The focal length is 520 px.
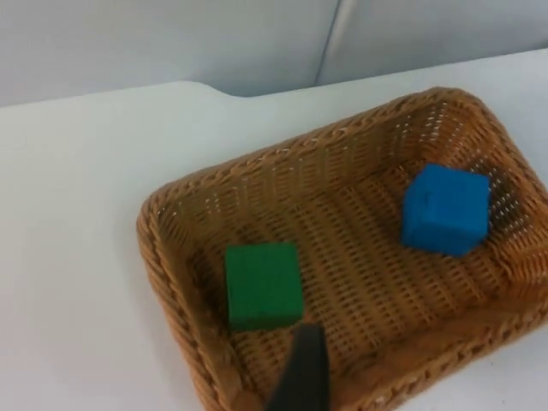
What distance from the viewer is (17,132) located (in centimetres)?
44.0

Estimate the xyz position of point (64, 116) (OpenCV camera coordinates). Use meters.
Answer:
(-0.181, -0.084, 0.452)

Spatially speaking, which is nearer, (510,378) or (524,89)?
(510,378)

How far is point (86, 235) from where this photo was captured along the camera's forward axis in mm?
411

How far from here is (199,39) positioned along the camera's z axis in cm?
44.1

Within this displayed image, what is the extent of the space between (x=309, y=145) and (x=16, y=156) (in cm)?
23.9

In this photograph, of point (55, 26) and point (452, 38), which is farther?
point (452, 38)

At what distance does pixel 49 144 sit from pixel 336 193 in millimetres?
242

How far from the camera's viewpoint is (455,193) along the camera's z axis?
1.288 feet

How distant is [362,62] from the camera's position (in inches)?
21.08

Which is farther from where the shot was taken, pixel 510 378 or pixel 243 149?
pixel 243 149

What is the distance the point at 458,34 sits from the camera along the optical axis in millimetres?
543

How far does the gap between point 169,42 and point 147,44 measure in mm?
18

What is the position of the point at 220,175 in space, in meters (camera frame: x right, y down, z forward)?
(-0.041, -0.028, 0.374)

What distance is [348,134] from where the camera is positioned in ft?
1.324

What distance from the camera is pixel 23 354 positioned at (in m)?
0.371

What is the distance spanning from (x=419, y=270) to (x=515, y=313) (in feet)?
0.257

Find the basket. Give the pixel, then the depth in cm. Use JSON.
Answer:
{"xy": [172, 258], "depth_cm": 35.9}
